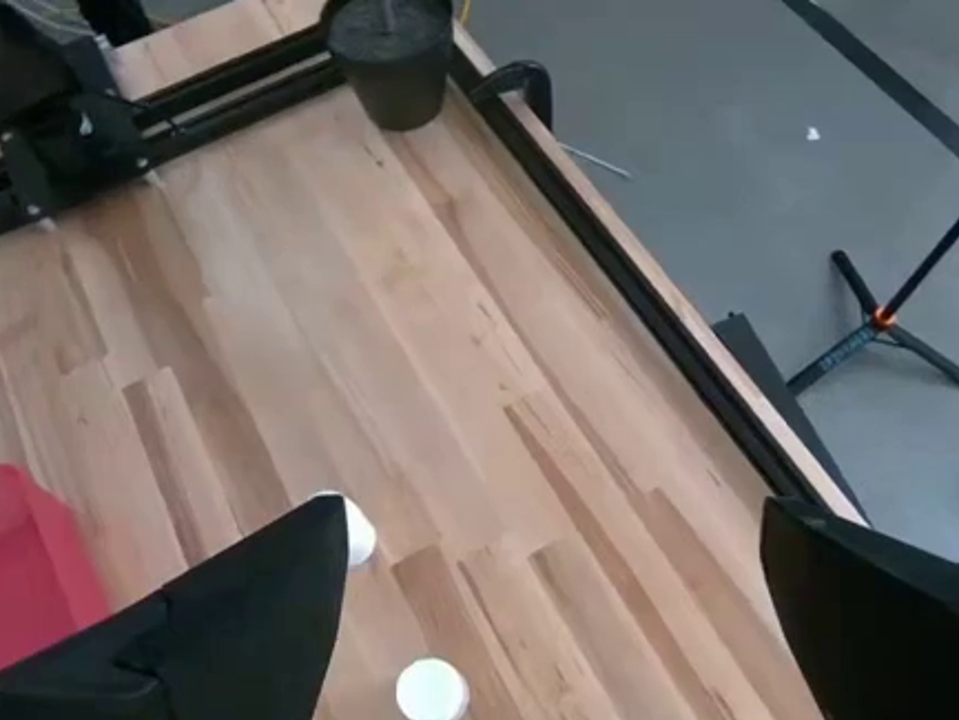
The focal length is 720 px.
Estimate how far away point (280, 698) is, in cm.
8.1
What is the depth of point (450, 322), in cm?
61.4
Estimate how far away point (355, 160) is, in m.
0.696
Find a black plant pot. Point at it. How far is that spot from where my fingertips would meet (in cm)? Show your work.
Where the fingertips would meet: pixel (568, 521), depth ≈ 10.9 cm
Black plant pot: pixel (393, 63), depth ≈ 62.0 cm
Forward = object depth - fingertip depth = 62.0 - 10.9 = 51.1 cm
Right of the fingertips ≈ -10.2 cm
Down from the fingertips ≈ -30.9 cm
Distance = √(forward² + right² + down²) = √(51.1² + (-10.2)² + (-30.9)²) = 60.6 cm
